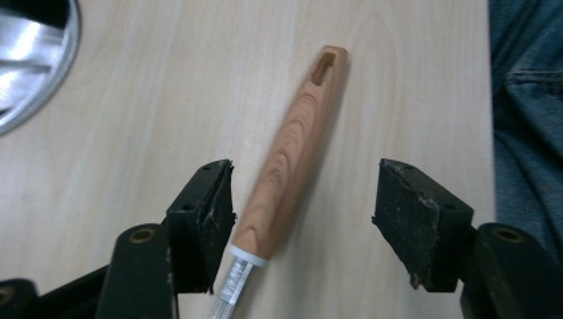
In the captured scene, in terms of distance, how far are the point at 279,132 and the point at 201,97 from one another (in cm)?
5.7

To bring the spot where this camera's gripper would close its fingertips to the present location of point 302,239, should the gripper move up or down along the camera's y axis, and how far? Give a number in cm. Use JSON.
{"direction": "down", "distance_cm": 3.4}

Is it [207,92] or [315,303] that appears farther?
[207,92]

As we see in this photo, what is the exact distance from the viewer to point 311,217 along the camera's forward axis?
0.15m

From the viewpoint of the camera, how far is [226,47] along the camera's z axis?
0.609ft

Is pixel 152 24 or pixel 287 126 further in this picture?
pixel 152 24

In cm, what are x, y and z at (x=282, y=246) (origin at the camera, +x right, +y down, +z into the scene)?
(0.0, 4.6, 15.2)

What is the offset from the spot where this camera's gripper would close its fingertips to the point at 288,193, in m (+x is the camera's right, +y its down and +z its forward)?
(-0.006, 0.010, 0.034)

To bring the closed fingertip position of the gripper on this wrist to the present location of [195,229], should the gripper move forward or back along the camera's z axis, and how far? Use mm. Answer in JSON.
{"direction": "back", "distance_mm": 44}

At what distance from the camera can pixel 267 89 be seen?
17.4cm

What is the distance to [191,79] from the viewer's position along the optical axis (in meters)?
0.18

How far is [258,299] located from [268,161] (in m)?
0.07

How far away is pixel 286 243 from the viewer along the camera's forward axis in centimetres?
15.1

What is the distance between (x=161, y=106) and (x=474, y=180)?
0.18 metres

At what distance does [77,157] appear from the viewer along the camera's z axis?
177mm

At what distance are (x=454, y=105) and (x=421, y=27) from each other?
0.177 feet

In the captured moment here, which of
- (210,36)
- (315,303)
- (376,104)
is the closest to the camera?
(315,303)

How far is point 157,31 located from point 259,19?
2.79 inches

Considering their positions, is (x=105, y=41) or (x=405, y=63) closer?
(x=405, y=63)

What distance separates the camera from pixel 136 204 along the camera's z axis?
0.540 ft

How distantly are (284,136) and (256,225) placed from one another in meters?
0.05

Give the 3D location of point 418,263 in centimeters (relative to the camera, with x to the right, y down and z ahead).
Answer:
(3.7, 2.8, 7.8)

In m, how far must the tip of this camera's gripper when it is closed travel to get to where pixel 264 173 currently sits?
0.04

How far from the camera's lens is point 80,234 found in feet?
0.54

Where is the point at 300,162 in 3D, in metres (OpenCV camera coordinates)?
(0.010, 0.002, 0.150)

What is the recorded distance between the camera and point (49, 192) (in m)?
0.17

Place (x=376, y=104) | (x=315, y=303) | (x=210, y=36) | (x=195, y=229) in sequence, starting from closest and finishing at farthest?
(x=195, y=229) → (x=315, y=303) → (x=376, y=104) → (x=210, y=36)
